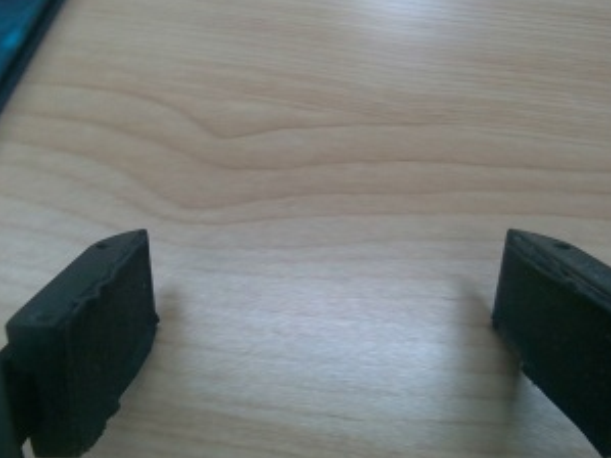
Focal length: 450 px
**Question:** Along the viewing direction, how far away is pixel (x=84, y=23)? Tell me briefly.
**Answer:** Approximately 15.3 centimeters.

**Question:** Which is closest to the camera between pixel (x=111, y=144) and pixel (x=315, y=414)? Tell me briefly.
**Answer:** pixel (x=315, y=414)

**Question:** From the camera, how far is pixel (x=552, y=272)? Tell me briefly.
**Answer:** It's roughly 7.6 centimeters from the lens.

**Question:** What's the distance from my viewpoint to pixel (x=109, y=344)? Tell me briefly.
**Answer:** Its depth is about 7.0 centimeters.

